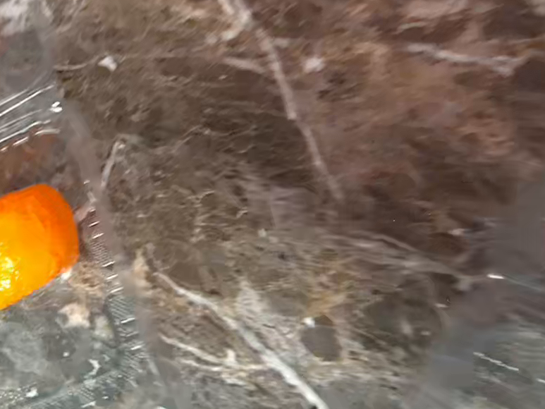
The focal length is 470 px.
Q1. Guess how far the point at (4, 122) is from the lens.
A1. Its depth is about 22.3 centimeters.

Q2. How far does the point at (401, 345) sit from the point at (4, 122)?
A2. It's about 21.1 centimeters.

Q3. how far away is the point at (512, 223) from the camera in this shot
A3. About 24.6 centimeters.

